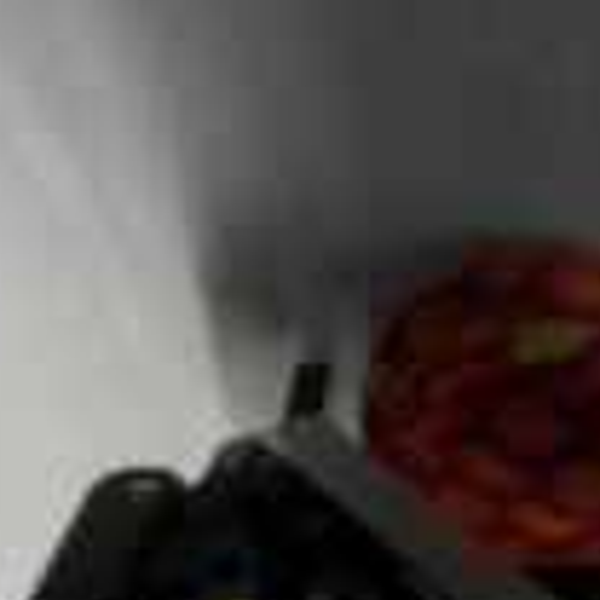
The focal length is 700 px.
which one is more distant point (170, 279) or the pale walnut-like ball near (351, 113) I can't spot any pale walnut-like ball.
Locate a red ball and estimate the distance from the camera (millimeters). (556, 400), 111 mm
